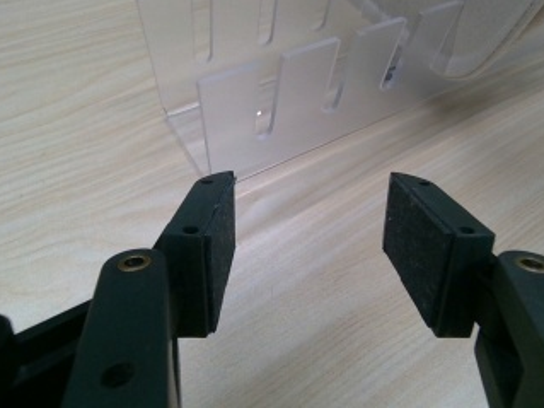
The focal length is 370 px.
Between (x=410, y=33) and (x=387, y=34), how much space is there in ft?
0.060

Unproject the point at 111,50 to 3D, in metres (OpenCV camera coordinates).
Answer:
(-0.109, -0.105, 0.256)

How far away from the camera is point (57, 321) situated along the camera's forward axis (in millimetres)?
71

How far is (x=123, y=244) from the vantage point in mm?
173

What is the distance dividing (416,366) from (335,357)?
33 millimetres

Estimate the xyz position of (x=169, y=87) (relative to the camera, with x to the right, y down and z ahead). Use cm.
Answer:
(-5.6, -6.4, 20.5)

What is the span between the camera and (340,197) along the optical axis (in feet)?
0.634

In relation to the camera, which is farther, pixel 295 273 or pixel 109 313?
pixel 295 273

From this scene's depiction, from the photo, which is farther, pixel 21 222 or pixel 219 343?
pixel 21 222

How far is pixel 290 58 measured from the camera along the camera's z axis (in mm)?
147

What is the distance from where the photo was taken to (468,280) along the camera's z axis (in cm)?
7.8

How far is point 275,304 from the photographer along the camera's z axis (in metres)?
0.160

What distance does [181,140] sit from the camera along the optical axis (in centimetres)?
21.0

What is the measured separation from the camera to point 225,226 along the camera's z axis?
101 millimetres

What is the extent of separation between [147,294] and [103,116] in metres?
0.185

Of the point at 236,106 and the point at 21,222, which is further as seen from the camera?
the point at 21,222

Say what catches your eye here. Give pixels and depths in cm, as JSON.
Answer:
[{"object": "rack", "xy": [283, 93], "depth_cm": 15.9}]

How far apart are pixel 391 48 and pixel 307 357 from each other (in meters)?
0.146
